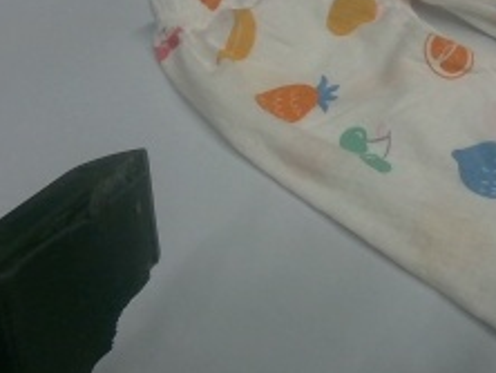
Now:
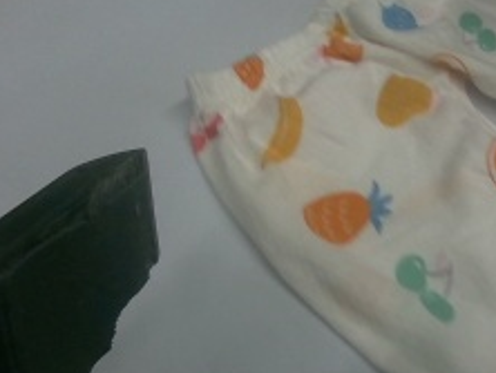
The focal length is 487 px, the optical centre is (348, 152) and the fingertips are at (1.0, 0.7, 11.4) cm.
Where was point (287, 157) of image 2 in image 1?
[242, 58]
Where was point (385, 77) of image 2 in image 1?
out of view
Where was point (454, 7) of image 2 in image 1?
out of view
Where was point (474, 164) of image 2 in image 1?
[412, 53]
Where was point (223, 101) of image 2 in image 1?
[184, 18]
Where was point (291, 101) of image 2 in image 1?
[245, 11]
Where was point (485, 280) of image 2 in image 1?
[420, 142]
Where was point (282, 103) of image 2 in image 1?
[237, 14]
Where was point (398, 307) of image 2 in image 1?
[340, 165]
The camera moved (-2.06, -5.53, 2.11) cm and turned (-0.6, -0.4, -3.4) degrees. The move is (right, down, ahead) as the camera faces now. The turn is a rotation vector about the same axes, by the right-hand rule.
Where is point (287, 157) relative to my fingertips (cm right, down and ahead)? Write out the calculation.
Same point in image 1: (242, 58)
Lens distortion: small
Without the rotation = (242, 58) rotated by (0.6, 0.4, 3.4) degrees = (251, 47)
Disparity in y = 47 − 157 = -110 px
Pixels from centre = 47 − 152 = -105 px
Depth = (focal length × move down − pixels from centre × move ahead) ÷ disparity = (487 × (-5.53) − (-105) × 2.11) ÷ (-110) = (-2693.11 − (-221.55)) ÷ (-110) = -2471.56 ÷ (-110) = 22.5 cm
Right of the camera = (x − centre x) × depth ÷ focal length = (287 − 348) × 22.5 ÷ 487 = -2.8 cm
Down from the camera = (y − centre y) × depth ÷ focal length = (157 − 152) × 22.5 ÷ 487 = 0.2 cm
Offset = (right, down, depth) − fingertips = (-2.8, 0.2, 22.5) − (1.0, 0.7, 11.4) = (-3.8, -0.5, 11.1) cm
Between the fingers? no
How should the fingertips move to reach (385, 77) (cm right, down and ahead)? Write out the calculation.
Same point in image 1: out of view, so can't triangulate
Depth ≈ 26.0 cm
Right of the camera = (x − centre x) × depth ÷ focal length = (385 − 348) × 26.0 ÷ 487 = 2.0 cm
Down from the camera = (y − centre y) × depth ÷ focal length = (77 − 152) × 26.0 ÷ 487 = -4.0 cm
Offset = (right, down, depth) − fingertips = (2.0, -4.0, 26.0) − (1.0, 0.7, 11.4) = (1.0, -4.7, 14.6) cm
Between the fingers? no
